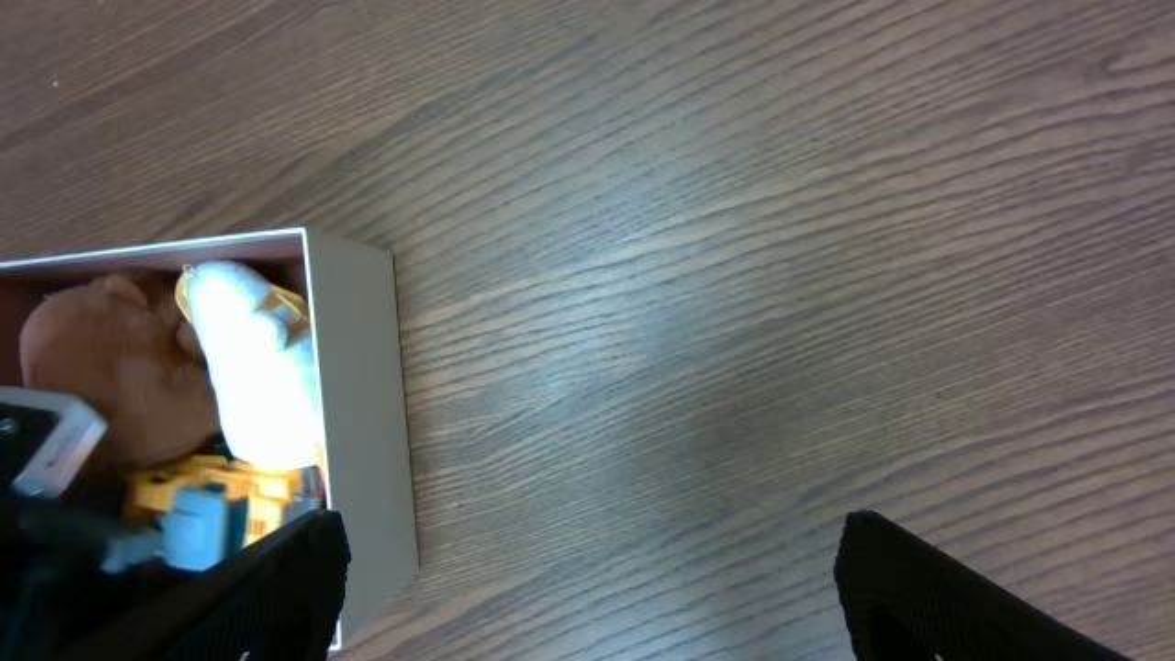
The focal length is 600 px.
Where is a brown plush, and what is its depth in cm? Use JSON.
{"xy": [101, 368], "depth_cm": 29.7}
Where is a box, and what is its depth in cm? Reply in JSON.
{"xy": [358, 404], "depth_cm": 30.0}
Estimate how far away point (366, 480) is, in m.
0.298
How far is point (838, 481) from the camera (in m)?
0.328
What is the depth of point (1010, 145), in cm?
31.8
